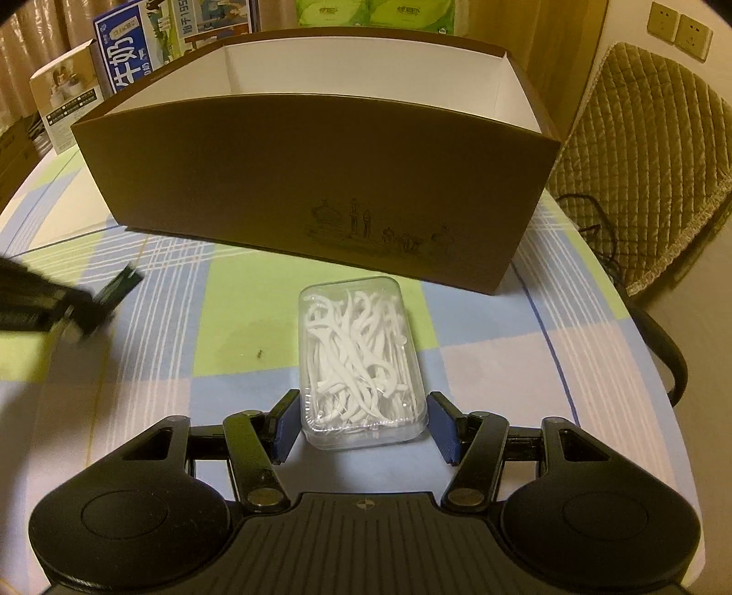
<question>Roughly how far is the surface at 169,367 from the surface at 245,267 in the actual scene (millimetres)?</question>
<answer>90 millimeters</answer>
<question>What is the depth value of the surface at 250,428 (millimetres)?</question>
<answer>87 millimeters</answer>
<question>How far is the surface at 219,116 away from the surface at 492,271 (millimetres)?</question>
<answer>185 millimeters</answer>
